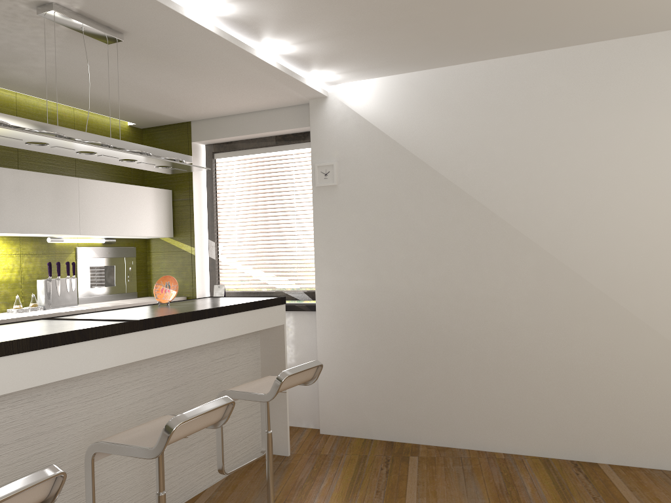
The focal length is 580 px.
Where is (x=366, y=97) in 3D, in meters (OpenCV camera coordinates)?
(0.24, -1.17, 4.44)

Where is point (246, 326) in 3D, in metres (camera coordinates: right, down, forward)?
(-0.56, 0.48, 3.69)

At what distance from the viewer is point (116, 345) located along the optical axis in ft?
8.80

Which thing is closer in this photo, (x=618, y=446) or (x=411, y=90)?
(x=618, y=446)

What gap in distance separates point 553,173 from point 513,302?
919 mm

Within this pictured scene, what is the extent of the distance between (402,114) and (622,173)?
5.13 ft

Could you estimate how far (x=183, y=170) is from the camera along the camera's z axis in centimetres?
367

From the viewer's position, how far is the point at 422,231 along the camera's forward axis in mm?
4269

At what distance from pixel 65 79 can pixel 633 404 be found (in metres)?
4.31

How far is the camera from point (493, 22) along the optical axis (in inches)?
134

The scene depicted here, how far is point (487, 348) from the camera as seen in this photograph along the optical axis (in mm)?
4090

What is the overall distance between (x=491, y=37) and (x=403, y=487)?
2831 millimetres

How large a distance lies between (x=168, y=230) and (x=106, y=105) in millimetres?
1209

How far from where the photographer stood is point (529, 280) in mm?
3972

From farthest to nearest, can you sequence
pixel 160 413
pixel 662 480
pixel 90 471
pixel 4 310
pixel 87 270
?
pixel 87 270, pixel 4 310, pixel 662 480, pixel 160 413, pixel 90 471

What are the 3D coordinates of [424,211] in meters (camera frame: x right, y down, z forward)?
(0.66, -0.30, 4.26)

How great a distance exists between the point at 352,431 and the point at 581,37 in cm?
322

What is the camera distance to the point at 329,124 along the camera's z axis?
457 cm

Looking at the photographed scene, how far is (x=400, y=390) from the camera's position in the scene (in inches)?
171

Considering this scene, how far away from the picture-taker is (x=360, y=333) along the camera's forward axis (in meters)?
4.48

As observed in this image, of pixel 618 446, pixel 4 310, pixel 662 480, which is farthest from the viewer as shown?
pixel 4 310

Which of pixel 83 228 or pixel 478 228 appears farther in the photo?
pixel 83 228

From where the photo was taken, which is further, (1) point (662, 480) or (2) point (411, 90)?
(2) point (411, 90)
